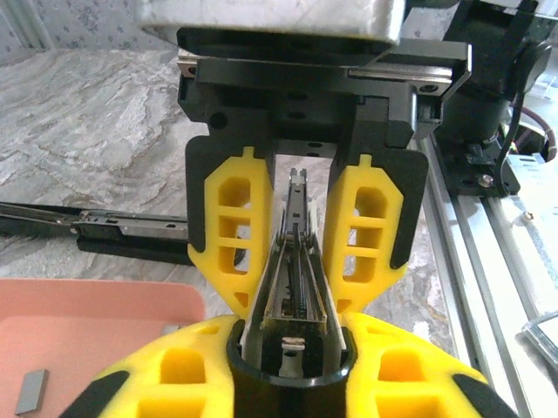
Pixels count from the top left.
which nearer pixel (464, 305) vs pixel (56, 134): Pixel (464, 305).
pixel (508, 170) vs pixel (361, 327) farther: Pixel (508, 170).
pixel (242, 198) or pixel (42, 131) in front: Pixel (242, 198).
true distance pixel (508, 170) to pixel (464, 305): 17.8 cm.
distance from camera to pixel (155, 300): 24.3 cm.
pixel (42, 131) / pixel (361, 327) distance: 51.7 cm.
